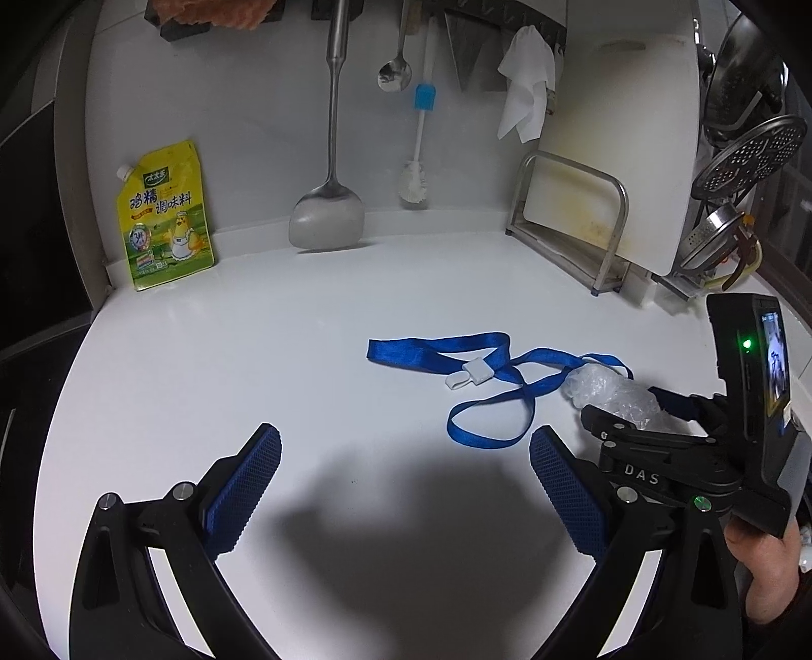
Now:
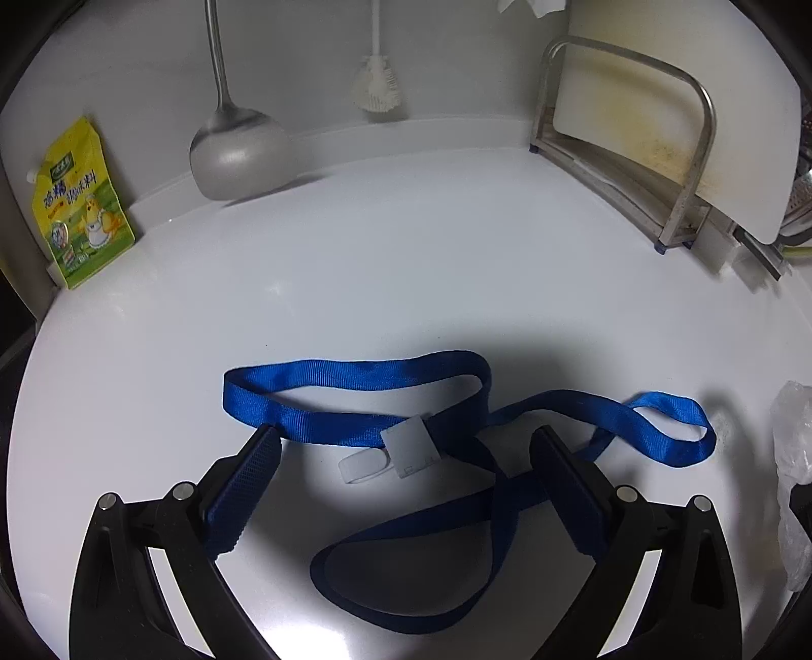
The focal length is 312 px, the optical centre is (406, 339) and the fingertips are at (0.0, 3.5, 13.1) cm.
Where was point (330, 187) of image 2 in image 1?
[382, 251]
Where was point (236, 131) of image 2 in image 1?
[334, 201]
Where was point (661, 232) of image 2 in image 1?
[594, 282]
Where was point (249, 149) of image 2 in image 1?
[339, 215]
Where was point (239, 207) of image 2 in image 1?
[311, 255]
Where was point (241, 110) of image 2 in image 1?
[341, 186]
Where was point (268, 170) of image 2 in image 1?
[346, 232]
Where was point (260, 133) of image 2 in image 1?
[350, 205]
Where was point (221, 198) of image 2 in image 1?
[299, 246]
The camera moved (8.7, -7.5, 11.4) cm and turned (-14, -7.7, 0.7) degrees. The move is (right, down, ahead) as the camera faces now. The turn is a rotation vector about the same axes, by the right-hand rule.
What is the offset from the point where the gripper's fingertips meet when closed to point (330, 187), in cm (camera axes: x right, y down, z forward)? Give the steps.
Match in image 1: (382, 251)
Lens distortion: too large to triangulate
Depth ≈ 25.7 cm
Right of the camera ≈ -7.1 cm
Down from the camera ≈ -14.1 cm
From the fingertips = (right, down, depth) - fingertips = (-7.1, -14.1, 25.7) - (0.0, 3.5, 13.1) = (-7.1, -17.6, 12.6) cm
Is that point where the fingertips would close? no
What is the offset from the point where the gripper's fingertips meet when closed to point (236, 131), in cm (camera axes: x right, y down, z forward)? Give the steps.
Match in image 1: (334, 201)
Lens distortion: too large to triangulate
Depth ≈ 17.2 cm
Right of the camera ≈ -13.0 cm
Down from the camera ≈ -15.9 cm
From the fingertips = (right, down, depth) - fingertips = (-13.0, -15.9, 17.2) - (0.0, 3.5, 13.1) = (-13.0, -19.4, 4.1) cm
Is that point where the fingertips would close? no
